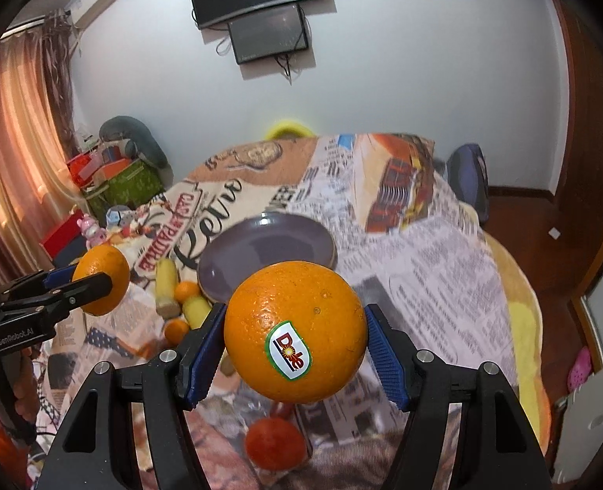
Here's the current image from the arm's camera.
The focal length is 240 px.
Relative to the camera, the surface at 309,405 sits at a depth of 185 mm.
The range from the camera to the surface at 286,443 is 132 mm.
Between the surface at 242,112 and the surface at 363,294, the lens is nearest to the surface at 363,294.
Of the surface at 487,172 and the surface at 291,308, the lower depth value goes to the surface at 291,308.
